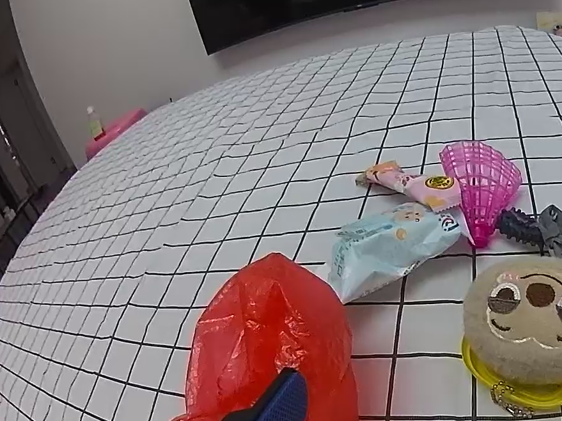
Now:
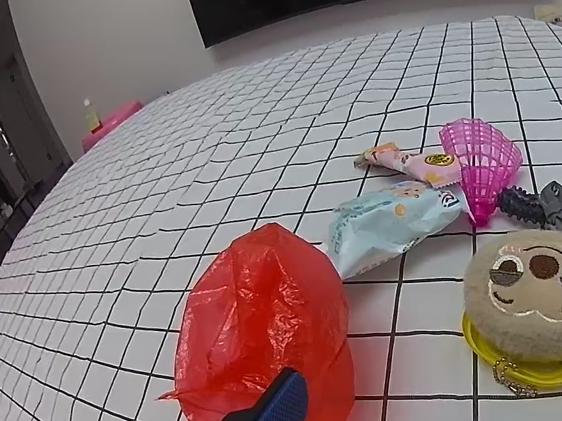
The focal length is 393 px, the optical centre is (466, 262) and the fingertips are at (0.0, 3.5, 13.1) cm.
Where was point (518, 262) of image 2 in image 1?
[516, 290]
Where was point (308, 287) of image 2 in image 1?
[313, 317]
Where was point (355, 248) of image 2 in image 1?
[357, 272]
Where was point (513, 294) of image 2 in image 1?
[510, 321]
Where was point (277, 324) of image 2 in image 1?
[284, 355]
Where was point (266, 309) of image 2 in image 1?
[273, 340]
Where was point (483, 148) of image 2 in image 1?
[483, 170]
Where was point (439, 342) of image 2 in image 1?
[439, 364]
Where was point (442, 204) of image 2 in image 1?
[442, 228]
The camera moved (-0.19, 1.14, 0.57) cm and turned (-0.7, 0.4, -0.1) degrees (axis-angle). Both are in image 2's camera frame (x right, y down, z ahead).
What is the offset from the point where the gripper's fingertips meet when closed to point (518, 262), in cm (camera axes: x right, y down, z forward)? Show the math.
Same point in image 1: (516, 290)
Lens distortion: small
With the camera's turn undone = (516, 290) rotated by (0.7, -0.4, 0.1) degrees = (513, 285)
Parallax in y = 285 − 262 = 23 px
Pixels from centre = 285 − 262 = 23 px
Depth = (focal length × move down − pixels from centre × move ahead) ÷ parallax = (393 × 1.14 − 23 × 0.57) ÷ 23 = (448.02 − 13.11) ÷ 23 = 434.91 ÷ 23 = 18.9 cm
Right of the camera = (x − centre x) × depth ÷ focal length = (518 − 466) × 18.9 ÷ 393 = 2.5 cm
Down from the camera = (y − centre y) × depth ÷ focal length = (262 − 262) × 18.9 ÷ 393 = 0.0 cm
From the fingertips = (right, down, depth) − fingertips = (2.5, 0.0, 18.9) − (0.0, 3.5, 13.1) = (2.5, -3.5, 5.8) cm
Is that point where the fingertips would close? no
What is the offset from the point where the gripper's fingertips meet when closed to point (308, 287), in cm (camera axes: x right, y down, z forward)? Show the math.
Same point in image 1: (313, 317)
Lens distortion: too large to triangulate
Estimated depth ≈ 14.3 cm
Right of the camera ≈ -6.1 cm
Down from the camera ≈ 1.0 cm
From the fingertips = (right, down, depth) − fingertips = (-6.1, 1.0, 14.3) − (0.0, 3.5, 13.1) = (-6.1, -2.5, 1.2) cm
Is that point where the fingertips would close? no
